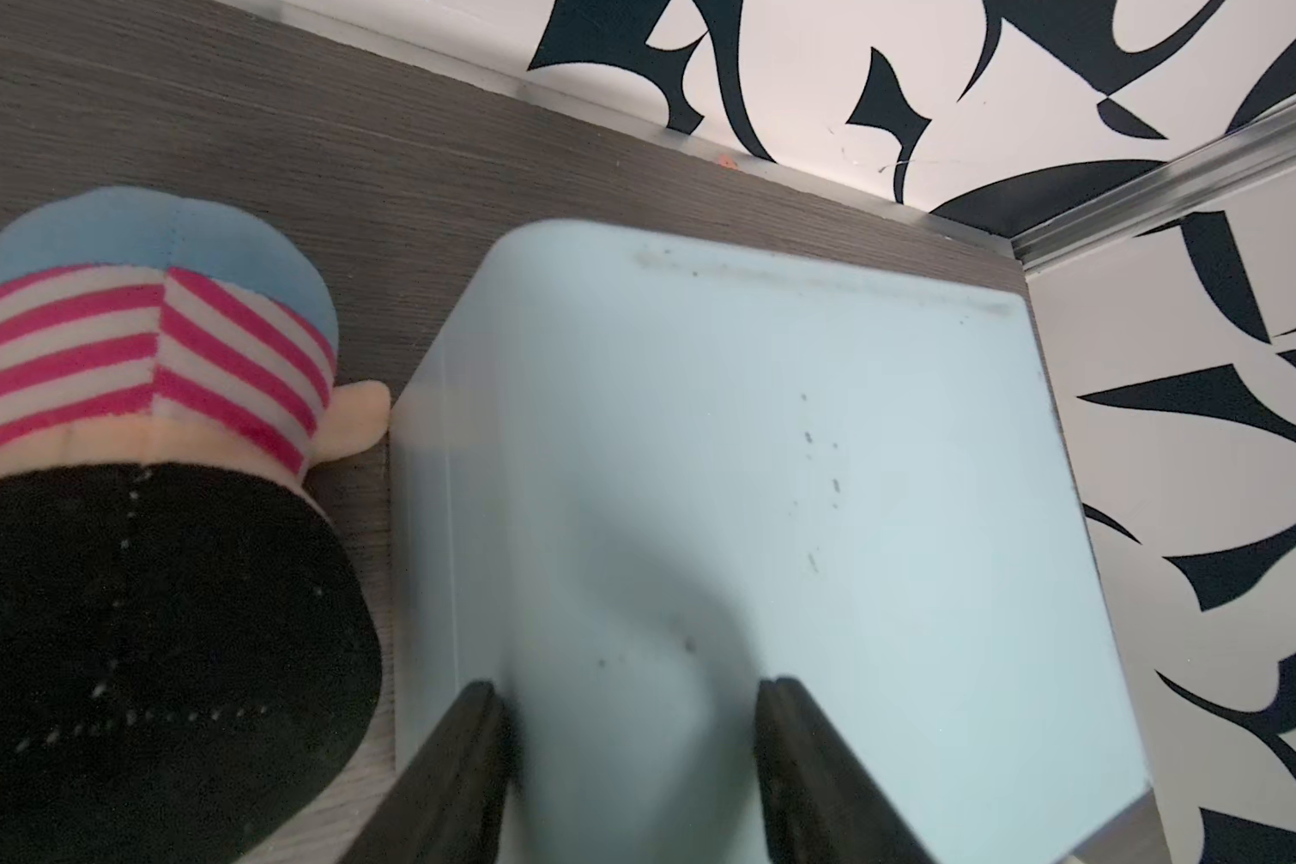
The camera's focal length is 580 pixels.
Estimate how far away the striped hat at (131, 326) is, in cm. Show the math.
Physical span ~ 6.2 cm
Edges: (129, 414), (135, 187)
Span in the image = sqrt((135 - 129)**2 + (414 - 187)**2) = 227 px
Depth = focal length * physical span / span in the image = 580 * 6.2 / 227 = 15.8 cm
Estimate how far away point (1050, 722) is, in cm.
13.5
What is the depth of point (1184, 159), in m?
0.49
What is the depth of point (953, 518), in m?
0.13
